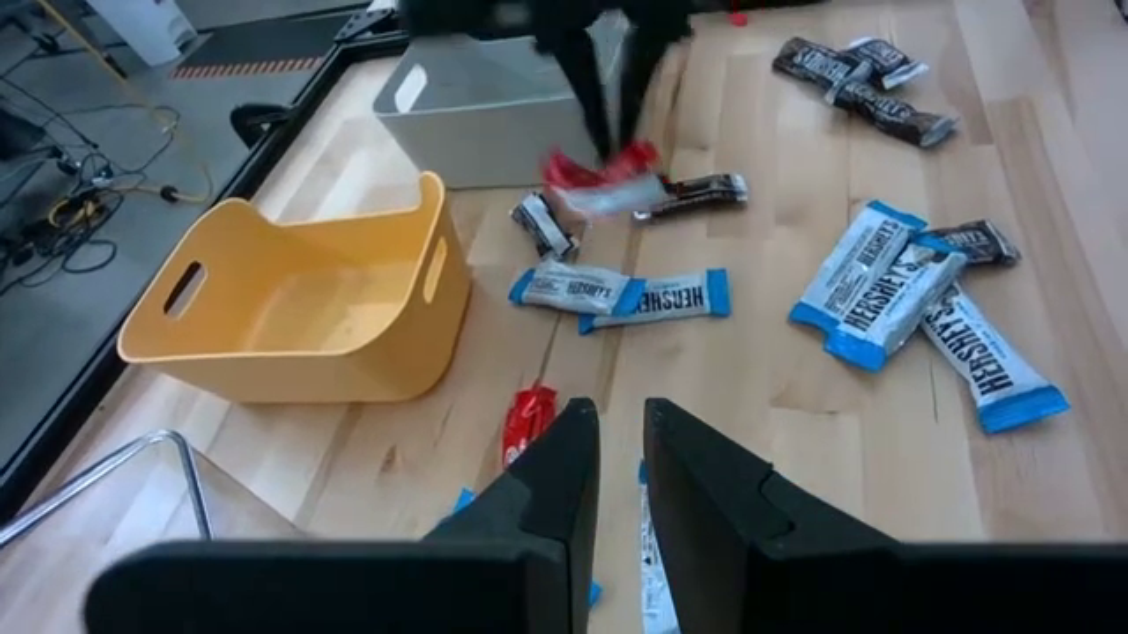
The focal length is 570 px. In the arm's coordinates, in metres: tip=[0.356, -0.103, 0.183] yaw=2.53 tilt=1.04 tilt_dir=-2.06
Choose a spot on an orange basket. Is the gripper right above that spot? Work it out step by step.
Orange basket: pixel (291, 314)
Where the gripper would land: (680, 626)
Error right in the picture ≈ -0.269 m
Error up in the picture ≈ 0.225 m
Picture right, in the arm's axes = (cos(yaw), sin(yaw)) = (cos(2.53), sin(2.53)) = (-0.819, 0.574)
Picture up, in the arm's axes = (-sin(yaw), cos(yaw)) = (-0.574, -0.819)
Move = error right × picture right + error up × picture up = -0.269 × (-0.819, 0.574) + 0.225 × (-0.574, -0.819) = (0.091, -0.339) m
New position = tip + move = (0.356, -0.103) + (0.091, -0.339) = (0.447, -0.442) m
Length of the move = √(0.091² + (-0.339)²) = 0.351 m
Lined up (within 0.02 m)? 0.351 ≥ 0.02, so no
